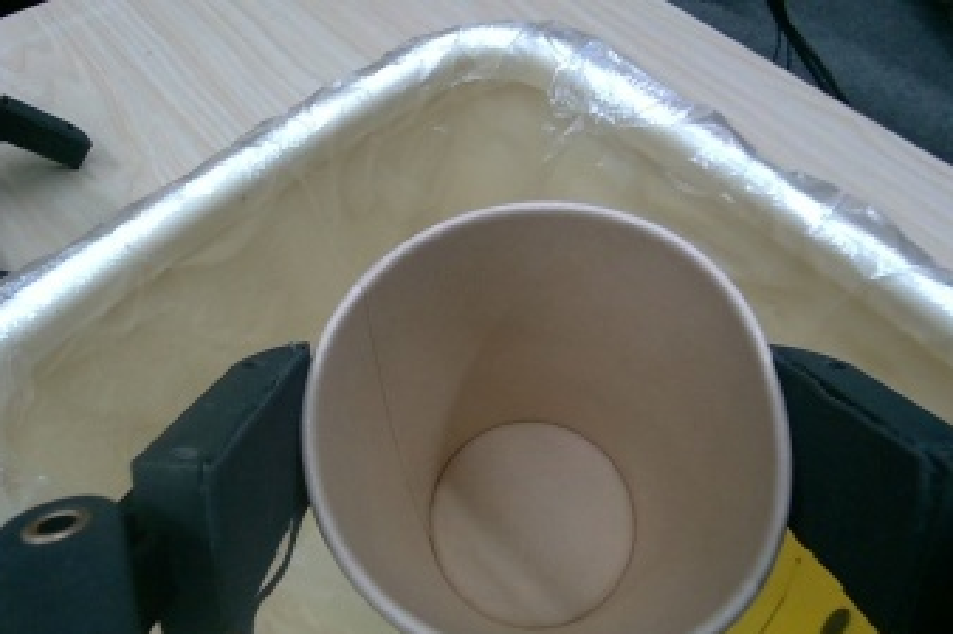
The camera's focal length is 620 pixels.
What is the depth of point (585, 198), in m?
0.168
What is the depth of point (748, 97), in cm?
37.3
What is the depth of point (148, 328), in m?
0.132
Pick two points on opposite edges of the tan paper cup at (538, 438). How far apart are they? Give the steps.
Physical size ≈ 6.6 cm
Opposite edges: (305, 438), (785, 438)
Size in pixels = 785 - 305 = 480 px
